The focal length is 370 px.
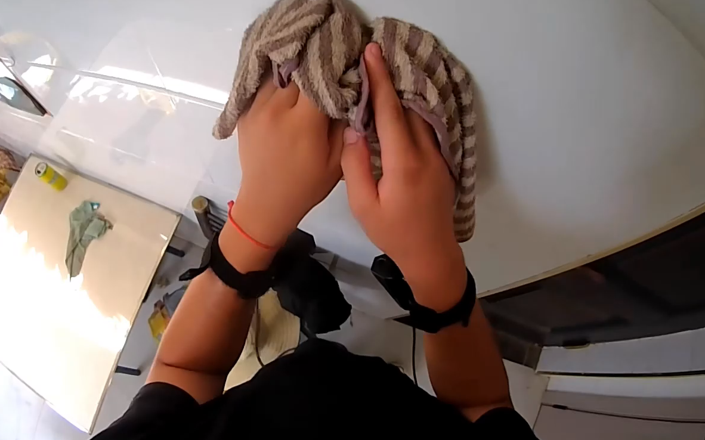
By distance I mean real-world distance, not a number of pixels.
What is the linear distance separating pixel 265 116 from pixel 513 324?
154.3cm

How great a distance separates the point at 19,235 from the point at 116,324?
567mm

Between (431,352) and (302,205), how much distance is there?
22.3 centimetres

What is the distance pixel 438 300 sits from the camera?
0.304m

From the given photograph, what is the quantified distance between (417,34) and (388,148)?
3.21 inches

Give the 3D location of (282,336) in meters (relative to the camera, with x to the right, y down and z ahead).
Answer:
(-0.203, 0.350, 1.045)

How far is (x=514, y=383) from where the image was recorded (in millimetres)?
1521

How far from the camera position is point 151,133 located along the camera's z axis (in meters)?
1.068

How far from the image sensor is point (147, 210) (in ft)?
3.417

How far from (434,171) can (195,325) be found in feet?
0.867

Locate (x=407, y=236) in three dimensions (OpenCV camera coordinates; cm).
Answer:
(4.1, 1.2, 26.7)

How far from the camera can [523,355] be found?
155.0 centimetres

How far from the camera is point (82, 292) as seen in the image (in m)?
0.916

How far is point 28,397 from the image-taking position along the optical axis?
1.116m

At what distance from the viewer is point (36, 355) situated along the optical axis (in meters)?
0.827

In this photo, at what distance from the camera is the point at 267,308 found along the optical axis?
3.303ft

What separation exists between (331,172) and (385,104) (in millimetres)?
71

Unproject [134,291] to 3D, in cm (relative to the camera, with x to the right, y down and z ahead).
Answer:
(-66.1, 22.0, 96.1)
